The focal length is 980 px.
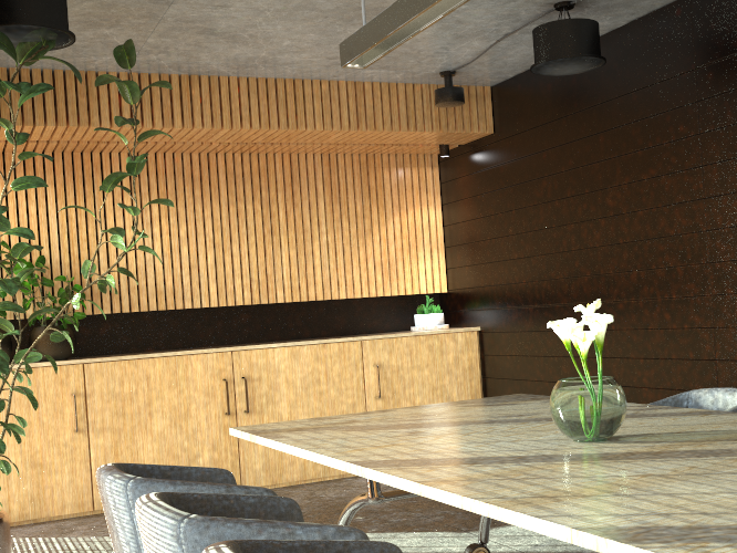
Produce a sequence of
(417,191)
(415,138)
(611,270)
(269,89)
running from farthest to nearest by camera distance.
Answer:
(417,191), (415,138), (269,89), (611,270)

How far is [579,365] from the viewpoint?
801cm

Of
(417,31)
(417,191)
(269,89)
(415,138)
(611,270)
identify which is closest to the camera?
(417,31)

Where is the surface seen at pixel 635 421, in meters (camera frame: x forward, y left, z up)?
(4.20, -1.16, -0.63)

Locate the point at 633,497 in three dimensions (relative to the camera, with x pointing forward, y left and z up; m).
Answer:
(2.63, -0.72, -0.60)

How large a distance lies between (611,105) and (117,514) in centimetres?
519

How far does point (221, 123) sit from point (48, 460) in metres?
3.06

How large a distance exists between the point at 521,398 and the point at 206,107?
3873 mm

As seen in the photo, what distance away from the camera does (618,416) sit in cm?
364

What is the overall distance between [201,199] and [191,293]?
0.92 meters

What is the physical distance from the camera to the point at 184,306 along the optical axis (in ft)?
29.7

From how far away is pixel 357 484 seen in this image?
846 cm

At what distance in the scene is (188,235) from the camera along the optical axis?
9.07 m

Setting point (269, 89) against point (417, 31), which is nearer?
point (417, 31)

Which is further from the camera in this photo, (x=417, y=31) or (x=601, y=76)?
(x=601, y=76)

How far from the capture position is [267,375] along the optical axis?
8.64 meters

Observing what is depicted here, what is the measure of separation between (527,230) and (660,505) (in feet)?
20.6

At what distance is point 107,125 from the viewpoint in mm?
7719

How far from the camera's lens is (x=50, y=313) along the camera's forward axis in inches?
330

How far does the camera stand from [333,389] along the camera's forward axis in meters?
8.87

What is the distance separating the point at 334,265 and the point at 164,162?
73.8 inches

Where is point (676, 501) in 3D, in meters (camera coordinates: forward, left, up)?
(2.54, -0.81, -0.59)

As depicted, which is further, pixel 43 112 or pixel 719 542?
pixel 43 112
